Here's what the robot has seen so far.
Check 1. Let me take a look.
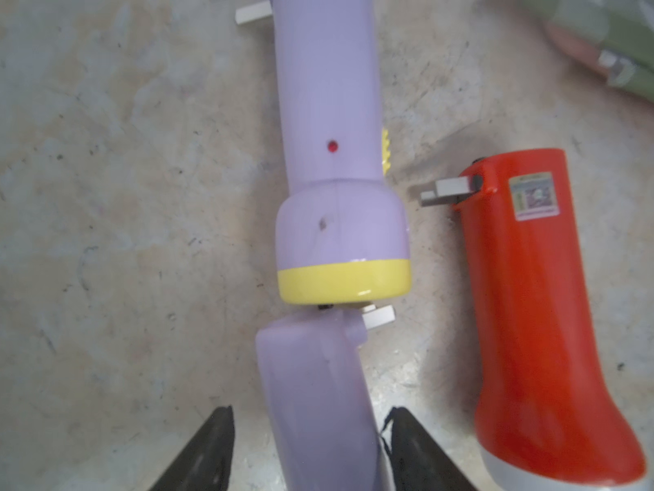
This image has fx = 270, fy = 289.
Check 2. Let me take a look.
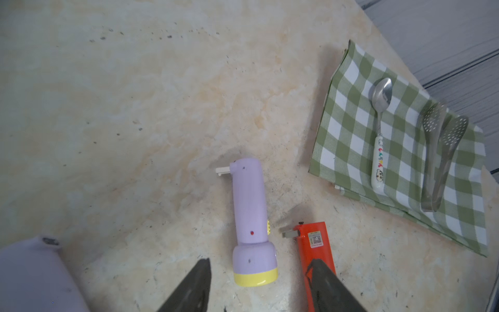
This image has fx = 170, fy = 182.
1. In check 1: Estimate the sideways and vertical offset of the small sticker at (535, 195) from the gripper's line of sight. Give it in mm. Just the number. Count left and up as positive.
(-81, +64)
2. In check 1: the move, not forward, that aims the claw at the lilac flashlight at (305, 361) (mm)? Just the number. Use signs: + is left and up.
(-1, +25)
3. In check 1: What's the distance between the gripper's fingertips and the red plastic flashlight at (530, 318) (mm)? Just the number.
84
